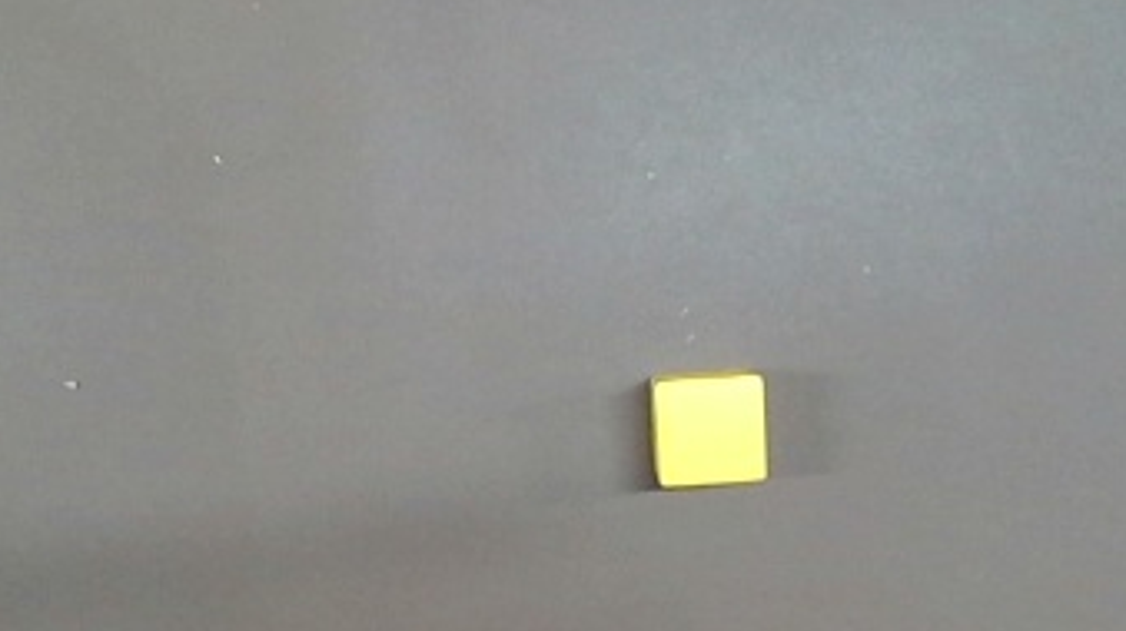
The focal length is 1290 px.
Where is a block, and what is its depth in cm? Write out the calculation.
Location: (712, 430)
Endpoints: (649, 434), (765, 427)
Size in the image = sqrt((765 - 649)^2 + (434 - 427)^2) = 116 px
True size ≈ 5.4 cm
Depth = focal length * true size / size in the image = 1290 * 5.4 / 116 = 60.1 cm
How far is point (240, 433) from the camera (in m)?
0.664
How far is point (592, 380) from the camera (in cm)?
65.1
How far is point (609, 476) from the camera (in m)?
0.658
